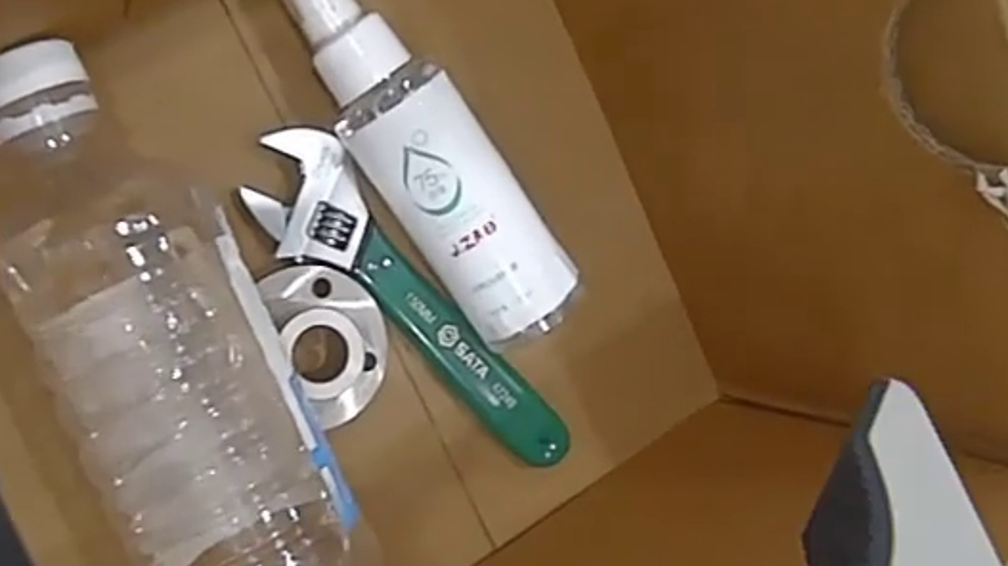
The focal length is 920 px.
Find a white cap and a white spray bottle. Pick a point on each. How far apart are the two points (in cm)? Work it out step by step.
White cap: at (20, 73), depth ≈ 22.7 cm
White spray bottle: at (427, 157), depth ≈ 27.0 cm
Offset in the image plane ≈ 10.4 cm
Depth offset = 27.0 - 22.7 = 4.3 cm
Straight-line distance = sqrt(offset in the image plane^2 + depth offset^2) = sqrt(10.4^2 + 4.3^2) = 11.3 cm
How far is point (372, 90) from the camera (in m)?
0.270
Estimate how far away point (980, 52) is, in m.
0.197
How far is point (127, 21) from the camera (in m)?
0.257
